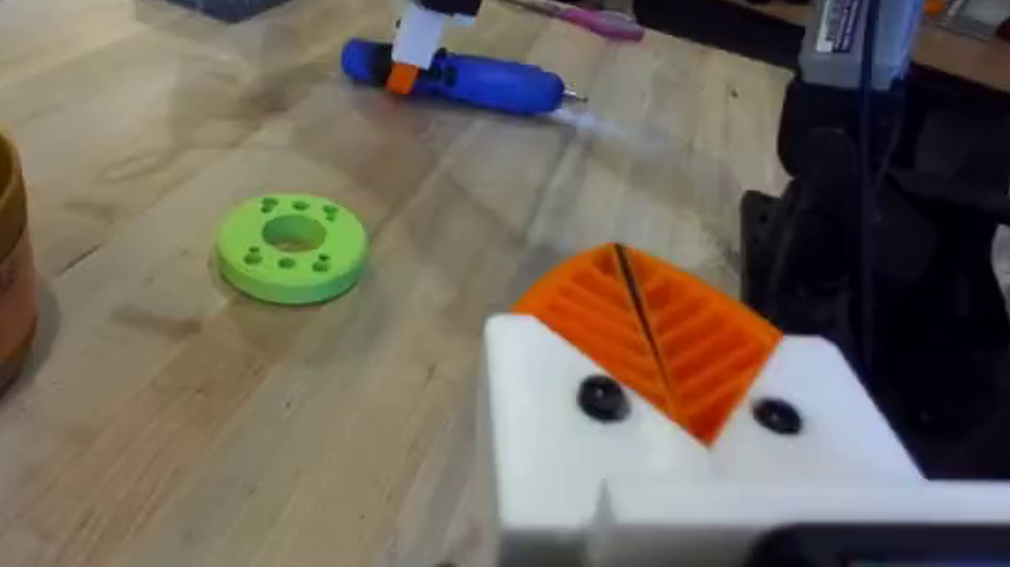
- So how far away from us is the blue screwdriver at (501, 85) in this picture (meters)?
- around 0.614 m
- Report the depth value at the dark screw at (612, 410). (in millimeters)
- around 107 mm
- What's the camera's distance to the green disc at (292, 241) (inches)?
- around 16.7 in
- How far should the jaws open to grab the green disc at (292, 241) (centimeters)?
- around 8.5 cm
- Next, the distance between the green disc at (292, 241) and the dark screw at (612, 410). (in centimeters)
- around 34.3 cm
